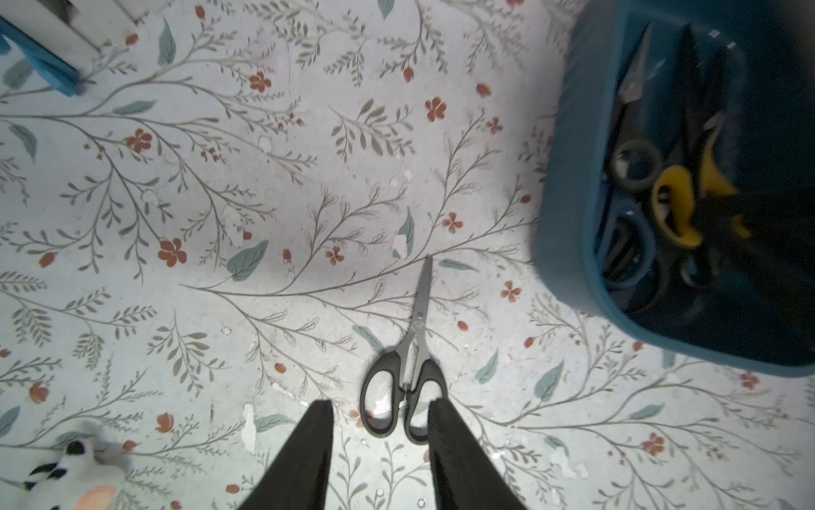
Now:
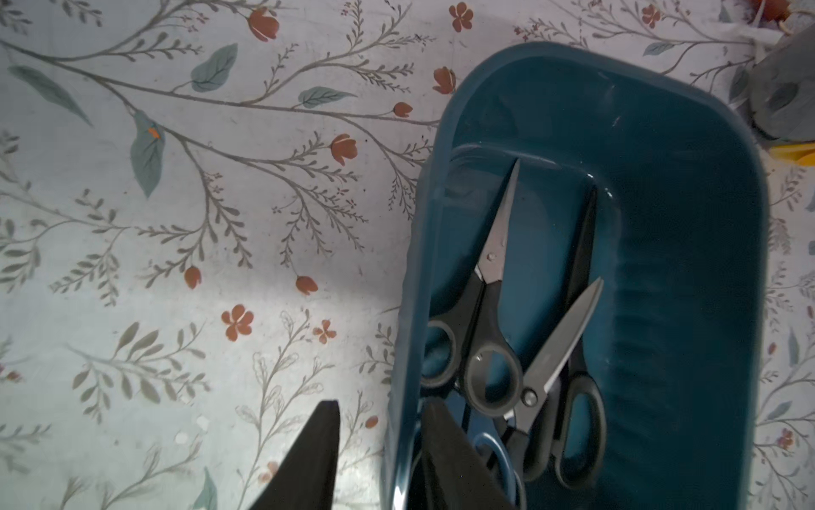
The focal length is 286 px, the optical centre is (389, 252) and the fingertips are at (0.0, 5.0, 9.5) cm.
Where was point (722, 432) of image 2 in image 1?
out of view
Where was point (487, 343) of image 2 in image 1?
[629, 140]
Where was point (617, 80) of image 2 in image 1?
out of view
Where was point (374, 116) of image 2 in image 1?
out of view
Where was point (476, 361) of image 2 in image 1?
[620, 158]
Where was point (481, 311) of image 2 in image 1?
[622, 122]
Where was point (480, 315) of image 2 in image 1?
[622, 125]
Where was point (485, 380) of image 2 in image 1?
[627, 171]
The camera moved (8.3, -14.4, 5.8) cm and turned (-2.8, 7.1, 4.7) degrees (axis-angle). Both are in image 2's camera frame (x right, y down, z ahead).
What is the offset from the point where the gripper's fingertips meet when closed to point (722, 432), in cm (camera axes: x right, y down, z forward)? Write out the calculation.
Match in image 1: out of view, so can't triangulate
Estimated depth: about 14.1 cm
Right of the camera: about 16.5 cm
Down from the camera: about 8.3 cm
From the fingertips = (right, down, depth) - fingertips = (16.5, 8.3, 14.1) - (0.0, 5.0, 9.5) = (16.5, 3.3, 4.6) cm
Between the fingers? no
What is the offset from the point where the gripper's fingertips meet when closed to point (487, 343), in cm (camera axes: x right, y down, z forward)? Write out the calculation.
Match in image 1: (629, 140)
Lens distortion: small
Without the rotation = (629, 140) rotated by (2.8, -7.1, -4.7) degrees = (569, 117)
Disparity in y = 117 - 343 = -226 px
Pixels from centre = 117 - 252 = -135 px
Depth = (focal length * move down - pixels from centre * move ahead) / disparity = (286 * (-14.4) - (-135) * 5.8) / (-226) = (-4118.4 - (-783)) / (-226) = -3335.4 / (-226) = 14.8 cm
Right of the camera: about 5.1 cm
Down from the camera: about 4.4 cm
From the fingertips = (right, down, depth) - fingertips = (5.1, 4.4, 14.8) - (0.0, 5.0, 9.5) = (5.1, -0.6, 5.3) cm
Between the fingers? no
